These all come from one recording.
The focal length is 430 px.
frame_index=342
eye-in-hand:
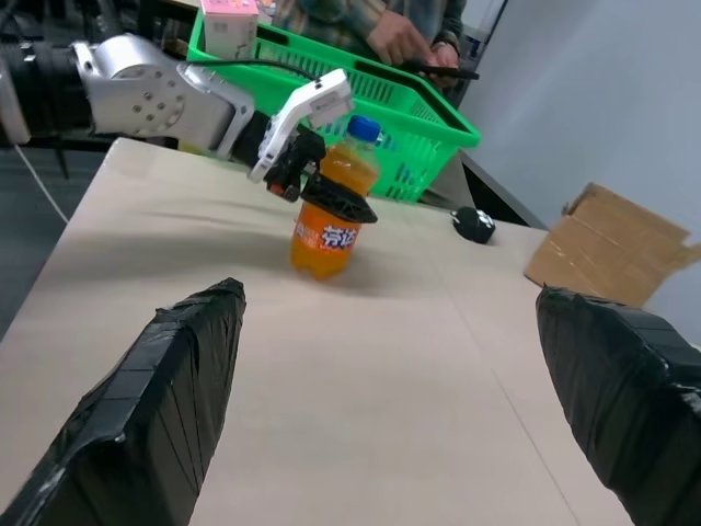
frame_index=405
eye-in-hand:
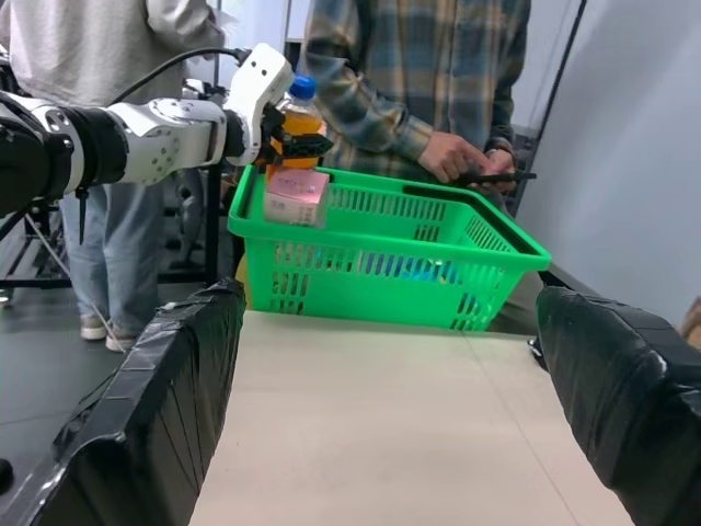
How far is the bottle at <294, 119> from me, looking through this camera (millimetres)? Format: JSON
{"value_mm": 482}

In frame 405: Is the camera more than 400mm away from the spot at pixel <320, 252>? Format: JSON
{"value": true}

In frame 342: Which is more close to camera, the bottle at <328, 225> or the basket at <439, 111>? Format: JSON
{"value": "bottle"}

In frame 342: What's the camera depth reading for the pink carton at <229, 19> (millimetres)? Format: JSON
{"value_mm": 489}

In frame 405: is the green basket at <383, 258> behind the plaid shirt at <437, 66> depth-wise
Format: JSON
{"value": false}

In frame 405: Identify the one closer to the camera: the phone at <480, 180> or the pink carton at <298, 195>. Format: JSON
{"value": "pink carton"}

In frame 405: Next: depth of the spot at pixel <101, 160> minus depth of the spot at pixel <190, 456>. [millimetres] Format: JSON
{"value_mm": 251}

